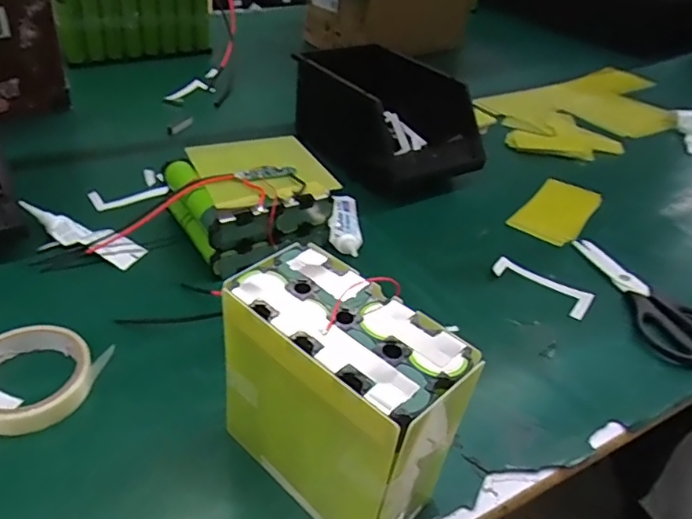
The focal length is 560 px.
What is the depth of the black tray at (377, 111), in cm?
73.7
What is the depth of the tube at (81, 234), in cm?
59.4
